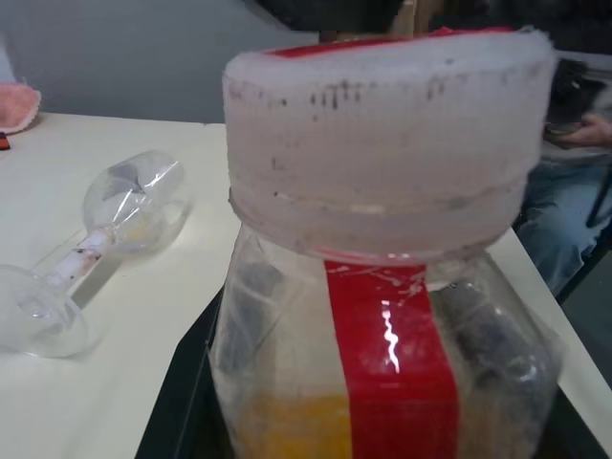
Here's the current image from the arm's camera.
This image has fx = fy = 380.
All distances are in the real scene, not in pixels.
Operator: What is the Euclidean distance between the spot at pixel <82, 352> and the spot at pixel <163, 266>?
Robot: 3.5 in
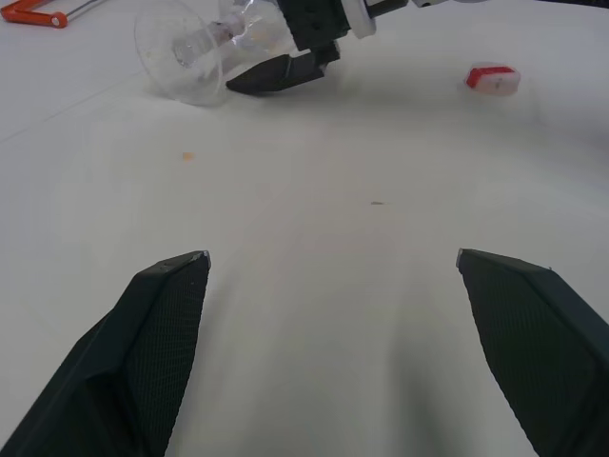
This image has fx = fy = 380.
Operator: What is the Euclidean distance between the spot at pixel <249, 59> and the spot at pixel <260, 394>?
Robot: 10.5 in
